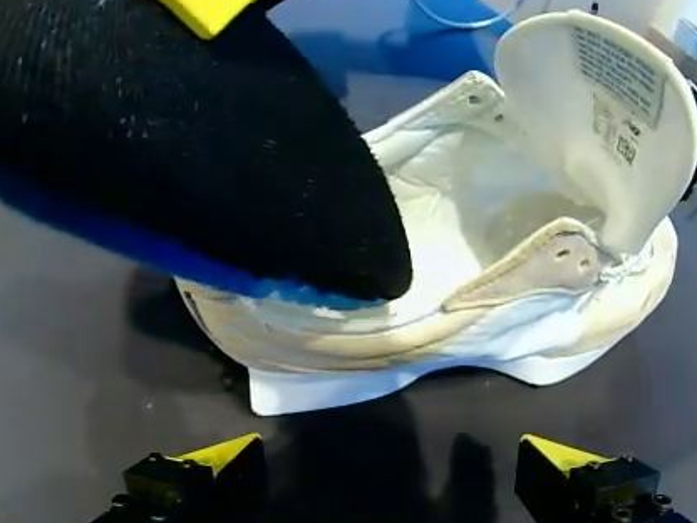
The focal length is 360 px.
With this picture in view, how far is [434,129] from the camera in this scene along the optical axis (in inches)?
5.32

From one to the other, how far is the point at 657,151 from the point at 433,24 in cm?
49.0

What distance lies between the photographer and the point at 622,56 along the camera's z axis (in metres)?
0.062

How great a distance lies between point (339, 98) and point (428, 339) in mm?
271

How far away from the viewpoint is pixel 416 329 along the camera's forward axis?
0.338 ft

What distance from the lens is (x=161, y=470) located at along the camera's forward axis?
62mm

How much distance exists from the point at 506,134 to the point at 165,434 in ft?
0.734

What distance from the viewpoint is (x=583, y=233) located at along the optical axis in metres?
0.086

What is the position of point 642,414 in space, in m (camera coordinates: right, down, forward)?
(0.190, 0.095, 0.155)

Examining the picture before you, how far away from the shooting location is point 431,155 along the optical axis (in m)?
0.146

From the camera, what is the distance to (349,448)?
158 mm

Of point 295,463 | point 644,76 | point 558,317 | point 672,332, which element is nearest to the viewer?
point 644,76

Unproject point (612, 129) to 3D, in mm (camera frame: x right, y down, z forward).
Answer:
(79, -44, 82)

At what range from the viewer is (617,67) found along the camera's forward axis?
0.067m

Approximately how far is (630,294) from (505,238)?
75 mm

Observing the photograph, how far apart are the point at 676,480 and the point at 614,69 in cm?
25.7

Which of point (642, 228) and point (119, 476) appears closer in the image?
point (642, 228)

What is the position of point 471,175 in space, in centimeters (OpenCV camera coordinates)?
(5.7, -4.2, 15.7)

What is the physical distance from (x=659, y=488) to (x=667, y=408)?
5.9 cm

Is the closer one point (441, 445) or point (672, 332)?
point (441, 445)

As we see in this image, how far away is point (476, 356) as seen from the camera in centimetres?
12.7

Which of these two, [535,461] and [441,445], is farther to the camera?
[441,445]

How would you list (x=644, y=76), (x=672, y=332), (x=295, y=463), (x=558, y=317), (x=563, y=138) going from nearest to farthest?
1. (x=644, y=76)
2. (x=563, y=138)
3. (x=558, y=317)
4. (x=295, y=463)
5. (x=672, y=332)
